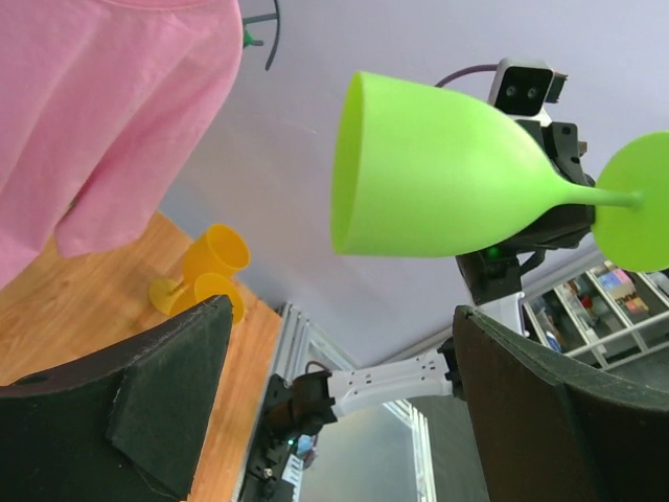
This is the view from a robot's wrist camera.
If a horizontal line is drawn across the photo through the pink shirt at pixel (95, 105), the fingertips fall below it.
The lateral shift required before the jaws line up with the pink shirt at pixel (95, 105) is 216 mm left.
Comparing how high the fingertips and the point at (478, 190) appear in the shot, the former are lower.
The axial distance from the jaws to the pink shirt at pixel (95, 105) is 236 mm.
